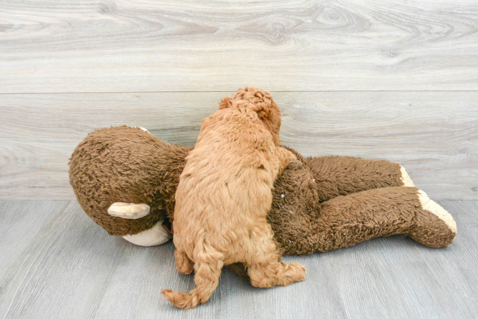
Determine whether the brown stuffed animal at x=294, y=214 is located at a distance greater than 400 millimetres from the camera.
yes

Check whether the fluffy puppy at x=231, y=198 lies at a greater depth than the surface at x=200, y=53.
no

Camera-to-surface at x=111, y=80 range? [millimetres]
800

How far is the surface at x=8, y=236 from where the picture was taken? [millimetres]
810

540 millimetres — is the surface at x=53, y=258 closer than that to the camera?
no

